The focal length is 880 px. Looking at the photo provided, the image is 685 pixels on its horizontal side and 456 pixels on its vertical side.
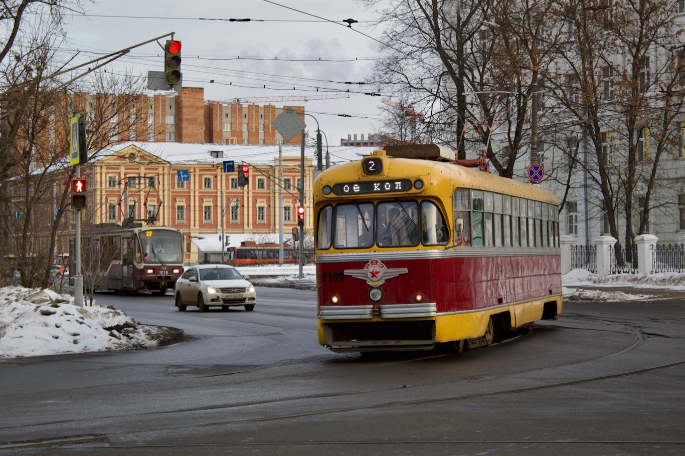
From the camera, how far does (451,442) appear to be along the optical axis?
7.02 meters

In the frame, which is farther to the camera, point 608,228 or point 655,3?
point 608,228

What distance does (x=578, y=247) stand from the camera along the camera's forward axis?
3978 centimetres

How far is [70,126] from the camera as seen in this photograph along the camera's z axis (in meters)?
18.7

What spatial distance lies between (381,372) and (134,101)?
14.1 meters

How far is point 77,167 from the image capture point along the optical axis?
18.5m

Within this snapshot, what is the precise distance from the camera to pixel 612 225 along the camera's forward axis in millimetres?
38719

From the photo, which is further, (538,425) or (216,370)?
(216,370)

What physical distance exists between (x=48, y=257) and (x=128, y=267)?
1938cm

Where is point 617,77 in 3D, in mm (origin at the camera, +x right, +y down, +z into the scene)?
(12256, -6714, 39250)

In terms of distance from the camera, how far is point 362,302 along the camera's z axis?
12852 millimetres

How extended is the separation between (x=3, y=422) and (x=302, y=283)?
3663cm

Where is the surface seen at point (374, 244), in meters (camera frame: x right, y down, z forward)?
(0.48, 0.25, 12.99)

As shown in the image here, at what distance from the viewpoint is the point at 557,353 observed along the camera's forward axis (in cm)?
1376

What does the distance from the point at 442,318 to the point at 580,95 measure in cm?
2548

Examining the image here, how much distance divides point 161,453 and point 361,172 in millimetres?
7040

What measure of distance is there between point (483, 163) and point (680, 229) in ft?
98.7

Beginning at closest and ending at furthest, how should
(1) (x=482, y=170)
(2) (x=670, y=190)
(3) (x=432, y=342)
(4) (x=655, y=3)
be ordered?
(3) (x=432, y=342) < (1) (x=482, y=170) < (4) (x=655, y=3) < (2) (x=670, y=190)

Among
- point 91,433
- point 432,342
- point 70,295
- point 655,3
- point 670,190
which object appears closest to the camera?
point 91,433

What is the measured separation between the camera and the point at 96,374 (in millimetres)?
12539

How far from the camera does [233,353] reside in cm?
1541

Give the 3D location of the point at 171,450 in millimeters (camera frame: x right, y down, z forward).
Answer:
(-1338, 1738, 6883)

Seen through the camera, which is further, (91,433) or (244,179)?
(244,179)
